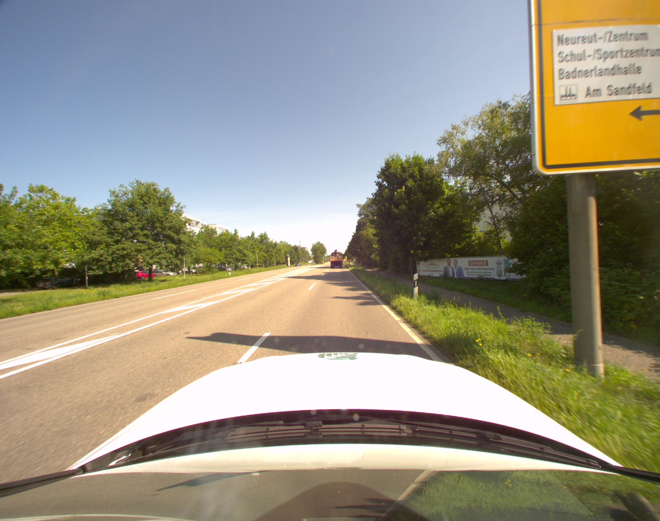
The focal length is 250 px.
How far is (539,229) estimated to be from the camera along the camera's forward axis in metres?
8.41

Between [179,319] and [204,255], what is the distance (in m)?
41.4

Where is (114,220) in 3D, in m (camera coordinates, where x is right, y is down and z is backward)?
(-23.70, -4.06, -26.55)

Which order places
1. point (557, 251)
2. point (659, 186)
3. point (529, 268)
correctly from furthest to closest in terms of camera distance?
point (529, 268) → point (557, 251) → point (659, 186)

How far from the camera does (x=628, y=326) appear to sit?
487 cm

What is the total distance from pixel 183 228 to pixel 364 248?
28.3 m

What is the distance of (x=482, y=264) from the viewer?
53.5ft

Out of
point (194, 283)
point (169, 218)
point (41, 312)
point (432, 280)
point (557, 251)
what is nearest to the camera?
point (557, 251)

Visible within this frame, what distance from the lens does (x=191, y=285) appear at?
21.7 m

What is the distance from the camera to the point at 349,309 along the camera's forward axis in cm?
758

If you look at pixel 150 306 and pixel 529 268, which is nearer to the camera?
pixel 529 268

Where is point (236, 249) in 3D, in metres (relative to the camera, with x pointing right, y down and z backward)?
(-22.79, -2.25, -57.22)

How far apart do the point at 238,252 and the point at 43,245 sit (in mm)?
38447

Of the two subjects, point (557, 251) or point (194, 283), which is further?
point (194, 283)

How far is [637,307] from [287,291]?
36.6ft

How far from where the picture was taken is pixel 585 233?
22.9 feet

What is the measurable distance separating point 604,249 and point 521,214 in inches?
124

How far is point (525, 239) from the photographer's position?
8311 mm

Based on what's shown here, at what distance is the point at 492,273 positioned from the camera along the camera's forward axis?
15.9 meters

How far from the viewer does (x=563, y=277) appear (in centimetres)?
653

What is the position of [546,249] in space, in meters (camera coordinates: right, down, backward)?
(6.66, -0.28, -7.76)

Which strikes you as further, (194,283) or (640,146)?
(194,283)

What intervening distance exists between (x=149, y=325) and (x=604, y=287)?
10.7m
